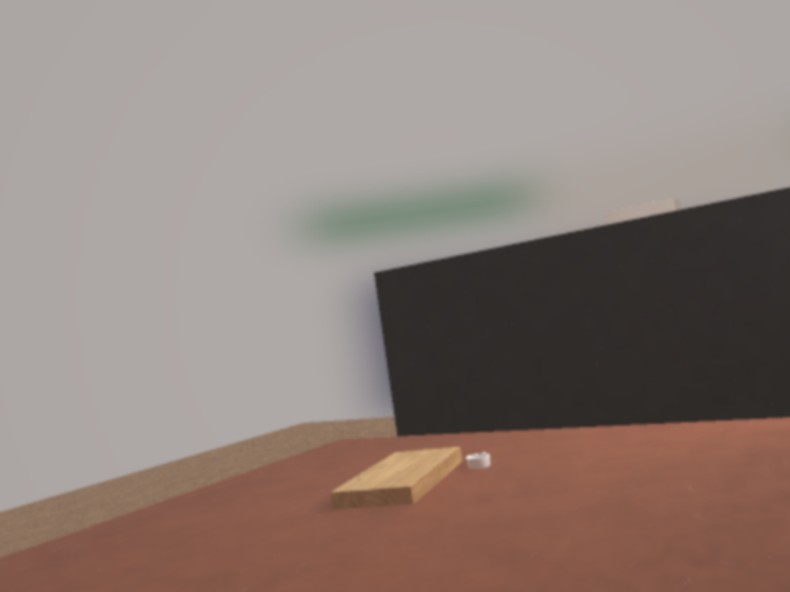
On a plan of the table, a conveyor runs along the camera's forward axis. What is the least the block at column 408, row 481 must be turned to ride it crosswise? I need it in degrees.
68°
